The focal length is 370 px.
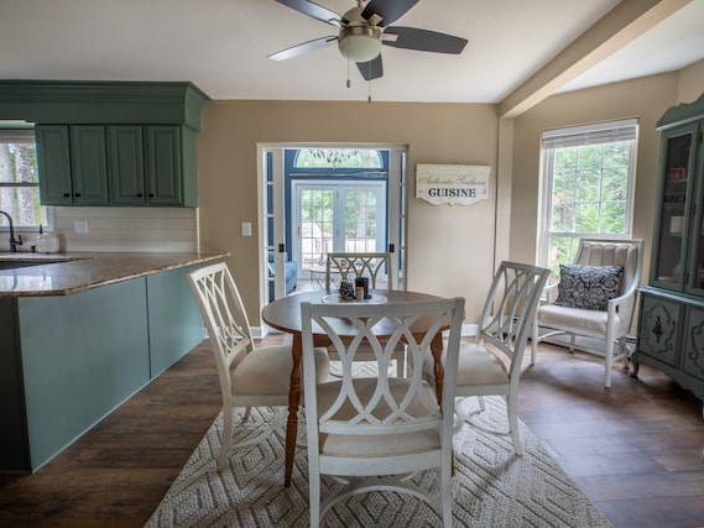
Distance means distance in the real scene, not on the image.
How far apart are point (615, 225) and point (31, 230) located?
18.3ft

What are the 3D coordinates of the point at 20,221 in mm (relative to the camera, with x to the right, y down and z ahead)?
(-3306, -421, 3858)

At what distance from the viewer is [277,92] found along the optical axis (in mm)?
3370

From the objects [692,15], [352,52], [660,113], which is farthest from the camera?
[660,113]

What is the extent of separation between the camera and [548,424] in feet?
6.90

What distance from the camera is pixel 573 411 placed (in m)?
2.25

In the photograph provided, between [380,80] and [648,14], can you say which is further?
[380,80]

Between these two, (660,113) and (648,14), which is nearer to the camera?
(648,14)

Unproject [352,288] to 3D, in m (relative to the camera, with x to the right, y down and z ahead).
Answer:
(0.00, 0.14, 2.07)

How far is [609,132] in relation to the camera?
320 centimetres

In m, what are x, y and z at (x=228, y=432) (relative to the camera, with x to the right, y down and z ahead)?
(-0.55, 0.76, 1.69)

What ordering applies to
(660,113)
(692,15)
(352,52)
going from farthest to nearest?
1. (660,113)
2. (692,15)
3. (352,52)

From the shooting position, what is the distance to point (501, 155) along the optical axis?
11.7 feet

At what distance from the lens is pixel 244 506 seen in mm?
1536

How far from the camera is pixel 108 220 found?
3.69 meters

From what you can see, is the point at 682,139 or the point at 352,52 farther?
the point at 682,139

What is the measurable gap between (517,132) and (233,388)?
3396mm

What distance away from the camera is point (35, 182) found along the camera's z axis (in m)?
3.84

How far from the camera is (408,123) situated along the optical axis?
3555 mm

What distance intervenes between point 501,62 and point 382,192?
15.8 feet

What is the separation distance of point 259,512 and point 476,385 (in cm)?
106

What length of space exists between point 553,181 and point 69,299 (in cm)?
386

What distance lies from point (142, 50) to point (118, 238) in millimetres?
1831
